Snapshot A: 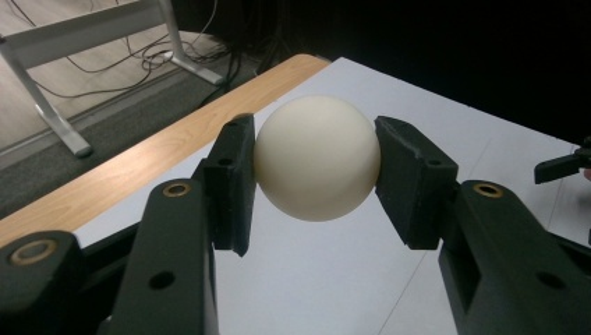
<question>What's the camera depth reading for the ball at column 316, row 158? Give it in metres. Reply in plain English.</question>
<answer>The scene depth at the ball at column 316, row 158 is 0.10 meters.</answer>
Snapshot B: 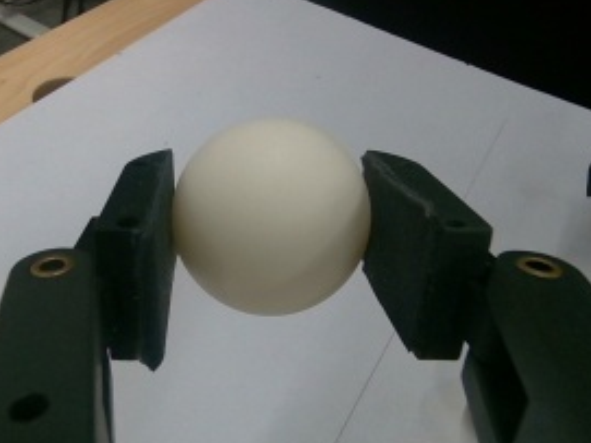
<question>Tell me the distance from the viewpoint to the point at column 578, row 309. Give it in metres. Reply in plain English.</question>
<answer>The point at column 578, row 309 is at a depth of 0.07 meters.</answer>
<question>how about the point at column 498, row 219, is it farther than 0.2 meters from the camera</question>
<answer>yes</answer>
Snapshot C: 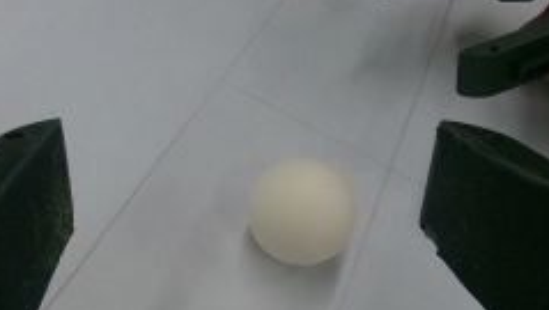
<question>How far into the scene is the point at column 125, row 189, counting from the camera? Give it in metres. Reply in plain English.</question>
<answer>The point at column 125, row 189 sits 0.19 meters from the camera.</answer>
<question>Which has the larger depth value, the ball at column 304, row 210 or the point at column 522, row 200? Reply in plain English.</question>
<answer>In this photo, of the ball at column 304, row 210 and the point at column 522, row 200, the more distant one is the ball at column 304, row 210.</answer>
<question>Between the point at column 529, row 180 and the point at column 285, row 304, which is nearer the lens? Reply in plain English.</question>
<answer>Depth-wise, of the point at column 285, row 304 and the point at column 529, row 180, the nearer is the point at column 529, row 180.</answer>
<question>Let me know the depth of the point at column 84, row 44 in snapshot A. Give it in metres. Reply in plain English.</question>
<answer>Seen from the camera, the point at column 84, row 44 in snapshot A lies at a depth of 1.49 meters.</answer>
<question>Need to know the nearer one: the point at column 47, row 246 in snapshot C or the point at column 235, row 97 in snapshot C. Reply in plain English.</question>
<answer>Of the point at column 235, row 97 in snapshot C and the point at column 47, row 246 in snapshot C, the one nearer the lens is the point at column 47, row 246 in snapshot C.</answer>
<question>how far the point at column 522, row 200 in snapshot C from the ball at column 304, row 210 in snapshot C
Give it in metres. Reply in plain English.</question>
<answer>The vector from the point at column 522, row 200 in snapshot C to the ball at column 304, row 210 in snapshot C has a length of 0.09 meters.</answer>
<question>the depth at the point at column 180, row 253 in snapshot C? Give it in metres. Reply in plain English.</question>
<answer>The camera is separated from the point at column 180, row 253 in snapshot C by 0.18 meters.</answer>
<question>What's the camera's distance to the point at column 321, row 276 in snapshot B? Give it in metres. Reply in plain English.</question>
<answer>From where the picture was taken, the point at column 321, row 276 in snapshot B is about 0.10 meters away.</answer>
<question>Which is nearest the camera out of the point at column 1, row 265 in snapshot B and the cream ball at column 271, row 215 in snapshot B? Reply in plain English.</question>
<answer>Between the point at column 1, row 265 in snapshot B and the cream ball at column 271, row 215 in snapshot B, the one closer to the camera is the cream ball at column 271, row 215 in snapshot B.</answer>
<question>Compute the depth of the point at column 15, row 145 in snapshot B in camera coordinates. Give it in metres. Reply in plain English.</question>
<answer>The distance from the camera to the point at column 15, row 145 in snapshot B comes out to 0.31 meters.</answer>
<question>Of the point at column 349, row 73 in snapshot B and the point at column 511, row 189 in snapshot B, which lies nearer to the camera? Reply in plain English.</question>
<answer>Checking the point at column 349, row 73 in snapshot B against the point at column 511, row 189 in snapshot B, the one with less depth is the point at column 511, row 189 in snapshot B.</answer>
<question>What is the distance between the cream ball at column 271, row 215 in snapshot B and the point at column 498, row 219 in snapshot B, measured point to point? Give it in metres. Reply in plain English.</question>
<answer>Measured point to point, the cream ball at column 271, row 215 in snapshot B and the point at column 498, row 219 in snapshot B are 0.28 meters apart.</answer>
